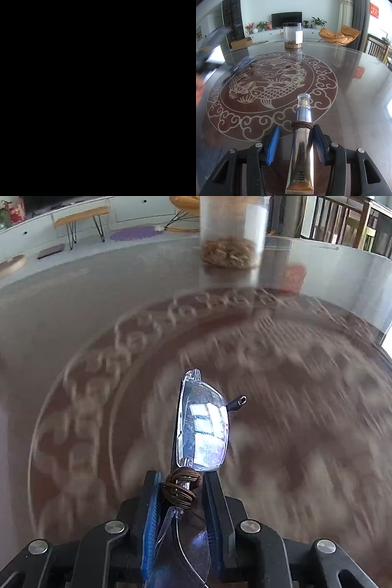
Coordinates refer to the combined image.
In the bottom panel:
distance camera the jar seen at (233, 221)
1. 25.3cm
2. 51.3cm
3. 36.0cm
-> 1
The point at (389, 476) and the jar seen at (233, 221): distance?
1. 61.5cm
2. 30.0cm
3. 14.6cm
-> 2
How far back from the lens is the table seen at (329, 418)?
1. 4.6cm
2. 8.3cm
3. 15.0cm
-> 3
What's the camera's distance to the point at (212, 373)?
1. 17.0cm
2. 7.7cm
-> 1
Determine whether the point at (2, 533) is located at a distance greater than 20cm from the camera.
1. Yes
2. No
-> 2
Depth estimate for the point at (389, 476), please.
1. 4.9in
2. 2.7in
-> 1
